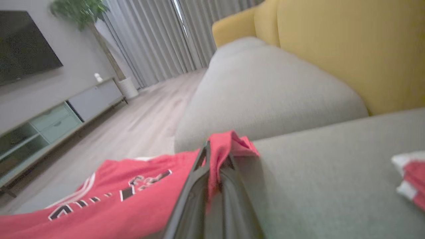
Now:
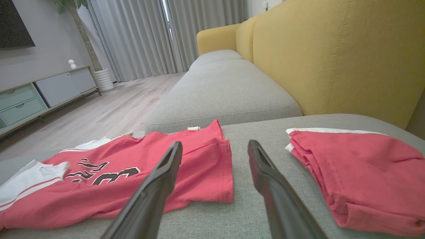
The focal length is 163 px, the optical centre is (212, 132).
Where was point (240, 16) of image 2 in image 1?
out of view
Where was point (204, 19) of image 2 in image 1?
[217, 8]
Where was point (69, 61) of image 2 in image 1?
[95, 75]
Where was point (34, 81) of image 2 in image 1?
[66, 100]
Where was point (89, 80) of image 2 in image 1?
[115, 90]
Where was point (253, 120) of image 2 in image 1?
[303, 124]
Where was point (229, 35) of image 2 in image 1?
[247, 20]
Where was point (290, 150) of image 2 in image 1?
[410, 196]
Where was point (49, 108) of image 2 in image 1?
[83, 122]
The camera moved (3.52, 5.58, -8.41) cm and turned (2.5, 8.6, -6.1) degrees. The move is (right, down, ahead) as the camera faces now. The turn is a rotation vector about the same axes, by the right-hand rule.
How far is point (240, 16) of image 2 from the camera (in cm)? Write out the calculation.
Same point in image 1: out of view, so can't triangulate
Estimated depth ≈ 299.3 cm
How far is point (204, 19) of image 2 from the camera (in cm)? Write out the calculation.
Same point in image 1: (217, 8)
Lens distortion: small
Without the rotation = (217, 8) rotated by (-2.5, -8.6, 6.1) degrees = (205, 19)
Parallax in x = 205 - 204 = 1 px, too small to triangulate
Estimated depth ≈ 302.9 cm
